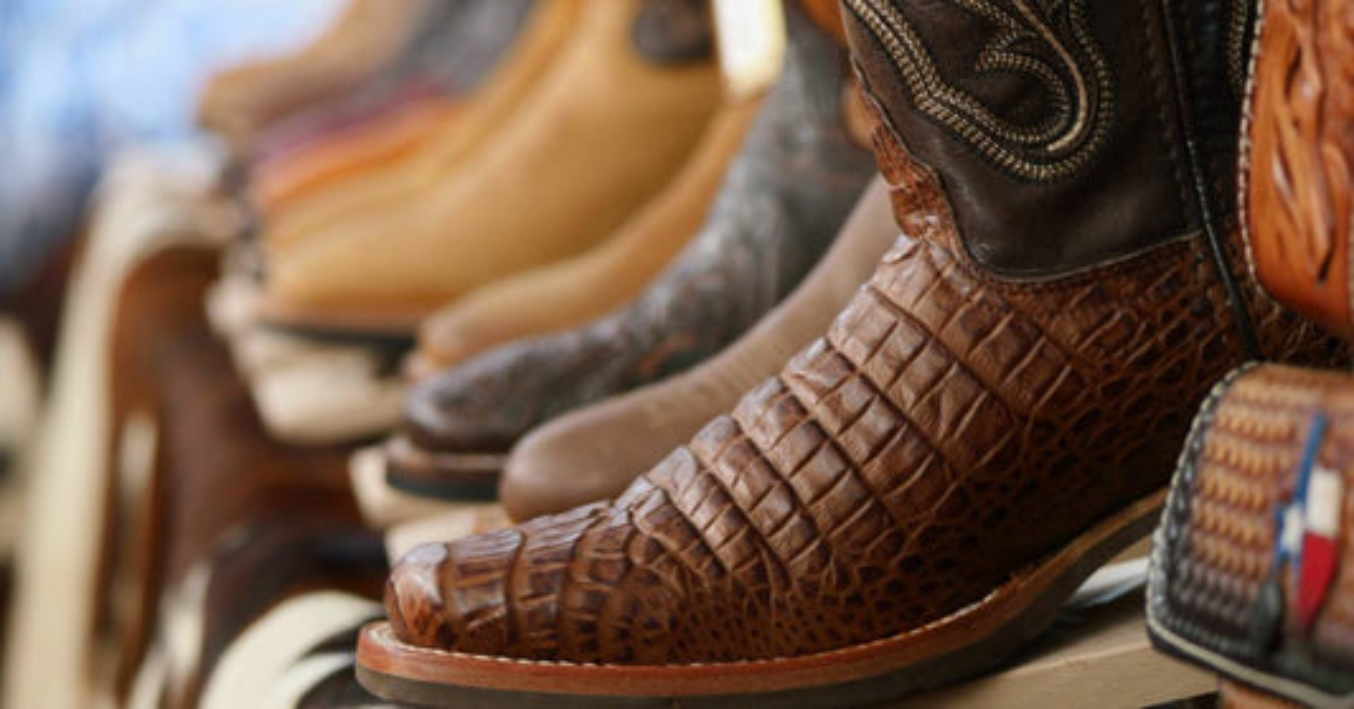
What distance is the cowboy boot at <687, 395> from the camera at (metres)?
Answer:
roughly 0.856m
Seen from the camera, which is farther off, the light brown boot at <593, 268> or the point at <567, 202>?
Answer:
the point at <567, 202>
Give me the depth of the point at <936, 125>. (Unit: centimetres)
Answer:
roughly 72.8cm
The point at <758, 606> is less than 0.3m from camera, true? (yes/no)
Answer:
no
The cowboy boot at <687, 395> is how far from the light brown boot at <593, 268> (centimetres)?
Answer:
roughly 26.1cm
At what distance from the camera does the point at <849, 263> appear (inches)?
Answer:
roughly 32.9in
